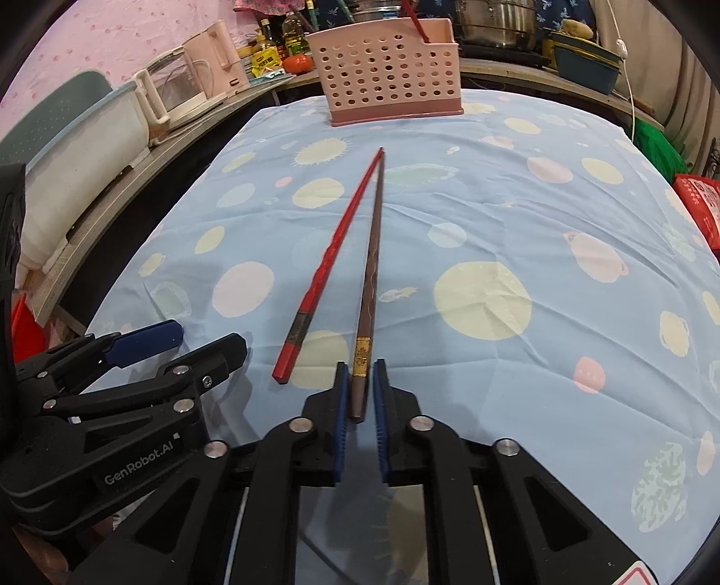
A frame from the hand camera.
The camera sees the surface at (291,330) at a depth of 14.7 cm.
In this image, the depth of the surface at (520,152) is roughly 21.6 cm.
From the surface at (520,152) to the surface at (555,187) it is 6.6 cm.
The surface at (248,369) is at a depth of 14.2 cm.
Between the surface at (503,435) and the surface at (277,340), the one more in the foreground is the surface at (503,435).
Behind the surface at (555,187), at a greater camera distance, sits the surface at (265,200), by 6.4 cm.
